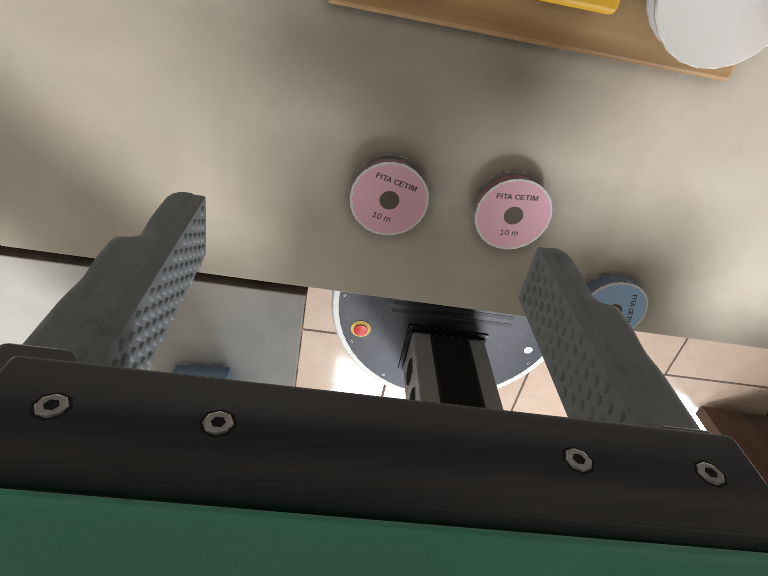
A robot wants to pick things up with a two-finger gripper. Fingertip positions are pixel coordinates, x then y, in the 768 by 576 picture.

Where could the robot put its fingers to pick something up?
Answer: [[339, 197], [438, 188]]

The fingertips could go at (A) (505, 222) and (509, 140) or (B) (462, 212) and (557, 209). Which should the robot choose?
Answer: B

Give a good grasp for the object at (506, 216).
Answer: [[465, 231], [555, 183]]

